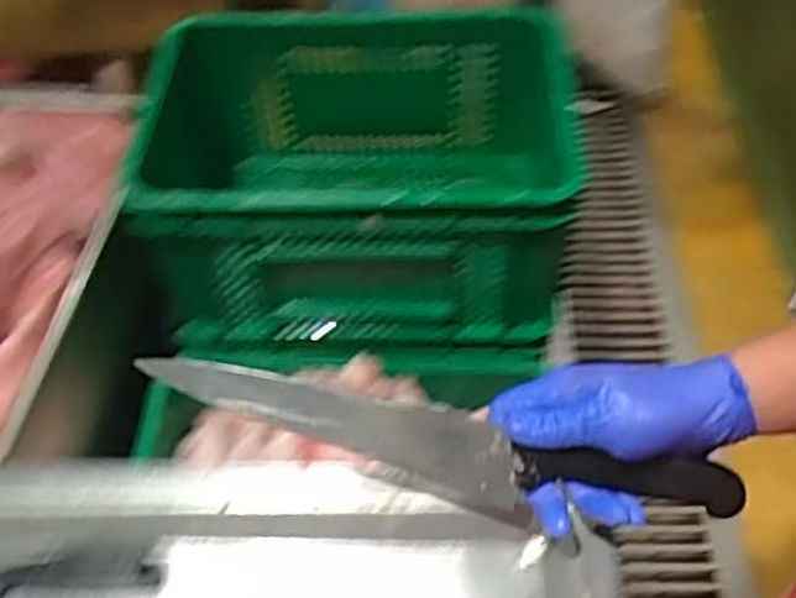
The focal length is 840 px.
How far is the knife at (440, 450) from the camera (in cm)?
50.6
